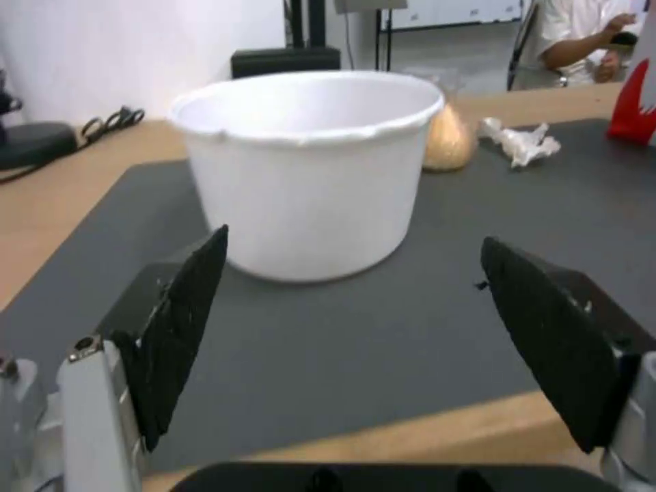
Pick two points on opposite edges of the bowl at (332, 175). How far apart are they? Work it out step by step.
True span ≈ 17.5 cm
Opposite edges: (194, 179), (420, 173)
Apparent span = √((420 − 194)² + (179 − 173)²) = 226 px
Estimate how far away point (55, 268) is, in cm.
28.5
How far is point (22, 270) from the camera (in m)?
0.29
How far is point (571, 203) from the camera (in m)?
0.34
